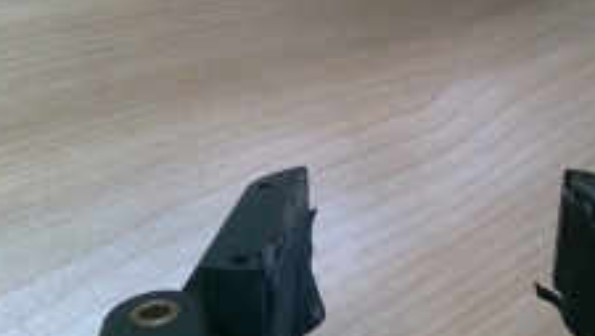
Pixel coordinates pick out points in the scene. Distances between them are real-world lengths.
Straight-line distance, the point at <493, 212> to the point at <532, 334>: 42 millimetres.
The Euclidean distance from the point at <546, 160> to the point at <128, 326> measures 174 millimetres.
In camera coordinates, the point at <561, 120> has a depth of 212 millimetres.
